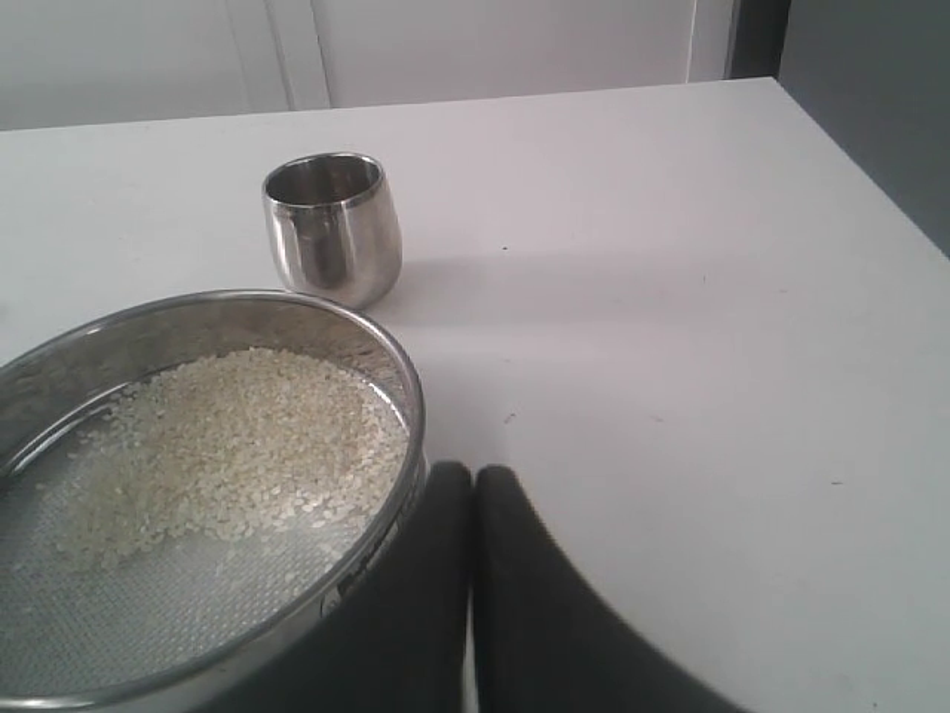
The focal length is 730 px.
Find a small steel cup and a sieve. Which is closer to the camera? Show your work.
Small steel cup: at (348, 223), depth ≈ 39.5 cm
Sieve: at (156, 632), depth ≈ 28.1 cm
Compare the depths: 28.1 < 39.5
Answer: sieve
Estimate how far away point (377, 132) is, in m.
0.662
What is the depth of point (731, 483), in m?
0.316
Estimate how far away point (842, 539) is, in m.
0.291
